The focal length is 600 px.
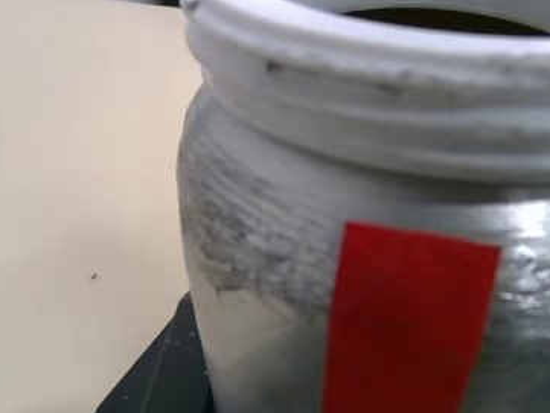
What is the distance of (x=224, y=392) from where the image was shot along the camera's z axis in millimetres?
59

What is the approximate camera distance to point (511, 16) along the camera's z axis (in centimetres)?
6.5

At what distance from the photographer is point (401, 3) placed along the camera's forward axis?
0.067m

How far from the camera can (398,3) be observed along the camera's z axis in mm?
67

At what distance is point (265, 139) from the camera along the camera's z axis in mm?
56

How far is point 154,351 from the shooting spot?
0.231ft
